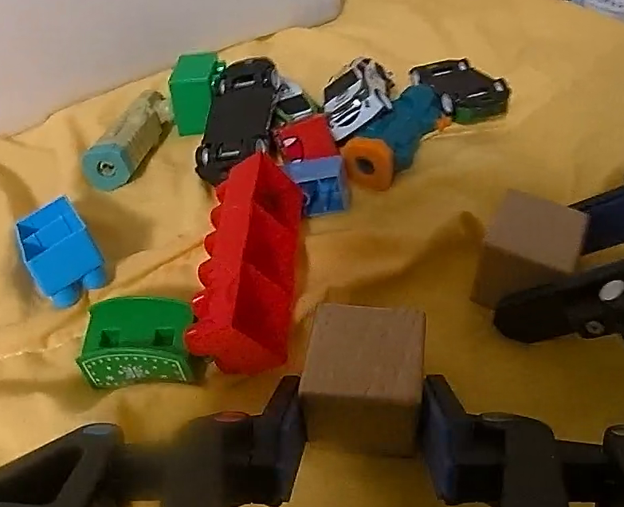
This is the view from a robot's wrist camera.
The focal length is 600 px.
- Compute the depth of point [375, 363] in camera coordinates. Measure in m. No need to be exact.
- 0.14 m
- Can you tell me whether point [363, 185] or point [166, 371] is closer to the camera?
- point [166, 371]
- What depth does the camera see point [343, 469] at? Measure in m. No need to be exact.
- 0.15 m
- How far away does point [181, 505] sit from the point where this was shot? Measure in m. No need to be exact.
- 0.07 m
